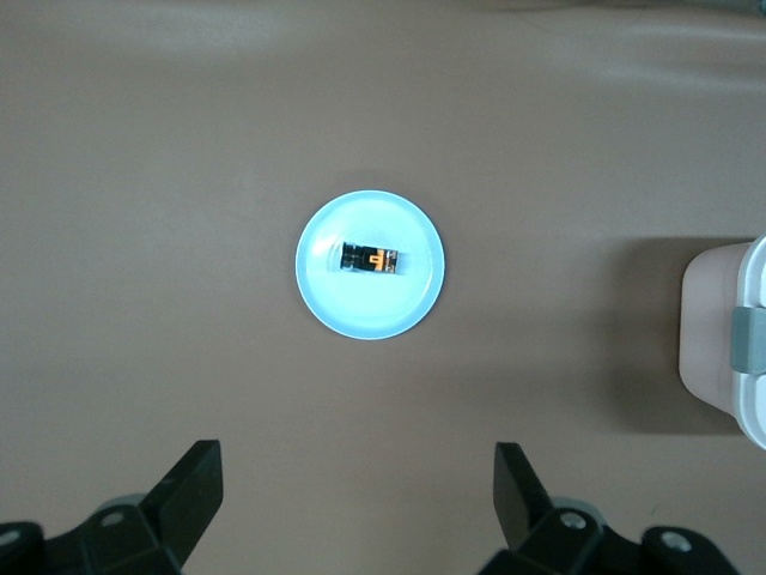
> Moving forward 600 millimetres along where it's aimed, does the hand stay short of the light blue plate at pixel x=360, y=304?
No
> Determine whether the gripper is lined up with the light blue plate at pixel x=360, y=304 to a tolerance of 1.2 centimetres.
No
